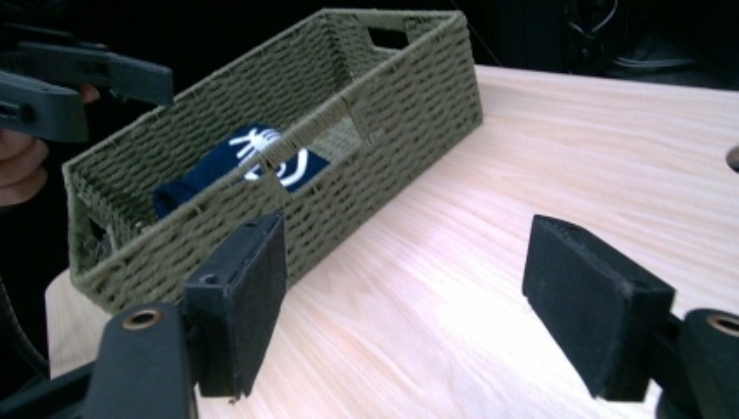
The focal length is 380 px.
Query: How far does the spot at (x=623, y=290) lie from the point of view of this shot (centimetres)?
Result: 6.4
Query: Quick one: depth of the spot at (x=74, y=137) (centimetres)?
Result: 17.3
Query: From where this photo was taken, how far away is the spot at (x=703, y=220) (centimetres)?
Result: 25.9
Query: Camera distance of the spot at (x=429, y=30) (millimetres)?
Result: 398
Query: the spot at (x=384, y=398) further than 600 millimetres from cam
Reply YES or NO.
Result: NO
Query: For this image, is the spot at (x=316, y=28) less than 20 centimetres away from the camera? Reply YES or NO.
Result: NO
